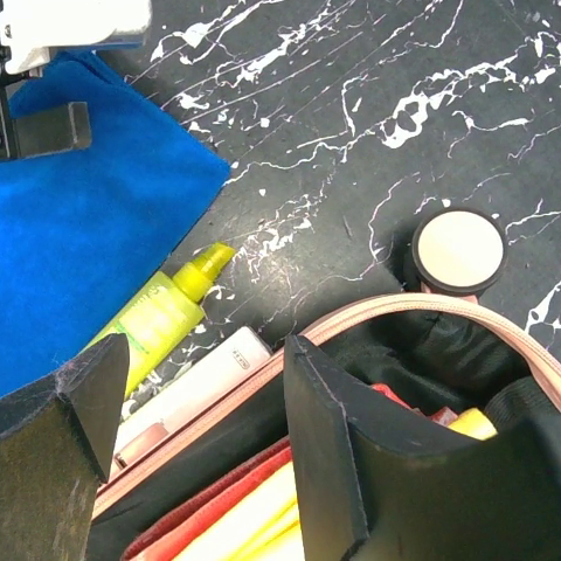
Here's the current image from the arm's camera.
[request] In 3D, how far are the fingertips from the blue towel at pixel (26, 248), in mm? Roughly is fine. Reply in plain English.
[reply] The gap is 240 mm.
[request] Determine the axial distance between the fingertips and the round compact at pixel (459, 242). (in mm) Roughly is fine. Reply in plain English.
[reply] That'd be 124 mm.
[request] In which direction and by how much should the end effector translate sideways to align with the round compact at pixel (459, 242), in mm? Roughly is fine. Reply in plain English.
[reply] Approximately 144 mm to the right.
